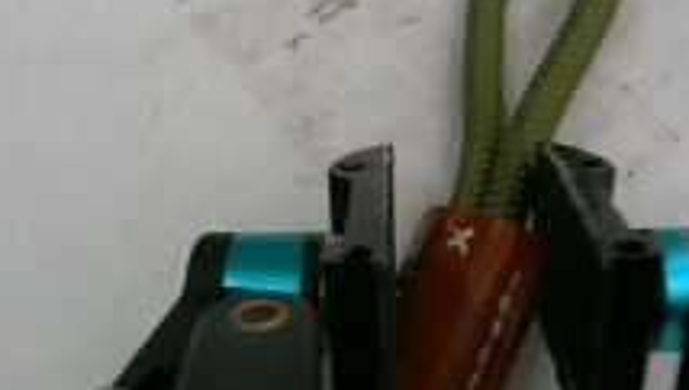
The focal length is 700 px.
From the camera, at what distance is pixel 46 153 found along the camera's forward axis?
134 mm

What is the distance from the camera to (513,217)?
9.8 centimetres

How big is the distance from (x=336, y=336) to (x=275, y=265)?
0.012 metres

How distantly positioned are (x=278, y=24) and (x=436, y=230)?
0.208 ft

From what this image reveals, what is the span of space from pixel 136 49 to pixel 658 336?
0.110 meters

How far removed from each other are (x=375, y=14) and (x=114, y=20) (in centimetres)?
5.2

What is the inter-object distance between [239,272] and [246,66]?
62mm

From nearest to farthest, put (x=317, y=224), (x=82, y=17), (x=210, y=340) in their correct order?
(x=210, y=340) → (x=317, y=224) → (x=82, y=17)

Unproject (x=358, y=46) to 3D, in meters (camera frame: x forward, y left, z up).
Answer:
(0.133, -0.003, 0.027)

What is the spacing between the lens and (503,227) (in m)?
0.091

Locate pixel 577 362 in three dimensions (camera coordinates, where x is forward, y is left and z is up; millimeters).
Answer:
(79, -28, -20)

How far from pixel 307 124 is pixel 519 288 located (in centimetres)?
5.4

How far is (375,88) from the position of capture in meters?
0.128

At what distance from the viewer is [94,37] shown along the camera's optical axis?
145mm

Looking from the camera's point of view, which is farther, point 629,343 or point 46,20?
point 46,20

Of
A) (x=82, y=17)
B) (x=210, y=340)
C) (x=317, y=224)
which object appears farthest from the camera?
(x=82, y=17)

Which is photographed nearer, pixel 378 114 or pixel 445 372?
pixel 445 372

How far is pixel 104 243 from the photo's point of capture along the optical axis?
12.3cm

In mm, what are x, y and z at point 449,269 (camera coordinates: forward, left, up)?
(90, -14, -10)

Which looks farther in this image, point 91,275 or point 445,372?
point 91,275

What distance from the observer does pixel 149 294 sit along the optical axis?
117 millimetres

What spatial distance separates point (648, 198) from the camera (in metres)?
0.110

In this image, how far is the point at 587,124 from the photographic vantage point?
0.118 meters
